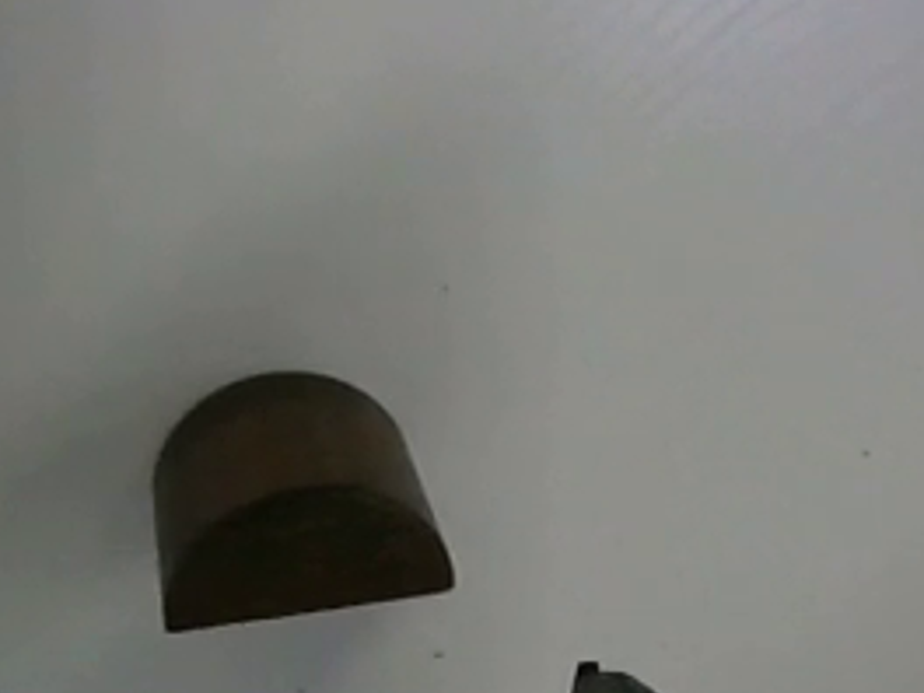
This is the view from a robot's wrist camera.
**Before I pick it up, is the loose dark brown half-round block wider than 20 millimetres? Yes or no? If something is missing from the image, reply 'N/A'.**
yes

